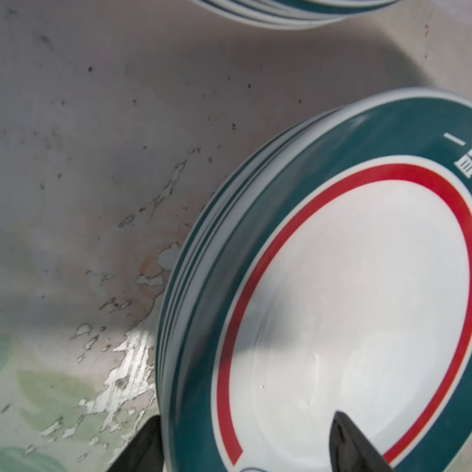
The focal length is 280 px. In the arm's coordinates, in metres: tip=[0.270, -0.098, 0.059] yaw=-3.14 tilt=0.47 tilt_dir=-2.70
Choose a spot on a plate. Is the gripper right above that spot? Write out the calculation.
Plate: at (352, 303)
Spot straight below the gripper: (231, 403)
Offset right in the image ≈ 0.064 m
Offset up in the image ≈ 0.024 m
Image right, in the arm's axes = (cos(yaw), sin(yaw)) = (cos(-3.14), sin(-3.14)) = (-1.000, -0.002)
Image up, in the arm's axes = (-sin(yaw), cos(yaw)) = (0.002, -1.000)
Move = offset right · image right + offset up · image up = 0.064 · (-1.000, -0.002) + 0.024 · (0.002, -1.000) = (-0.064, -0.024) m
Target = tip + move = (0.270, -0.098) + (-0.064, -0.024) = (0.206, -0.122) m
Length of the move = √((-0.064)² + (-0.024)²) = 0.068 m
Lined up (within 0.02 m)? 0.068 ≥ 0.02, so no
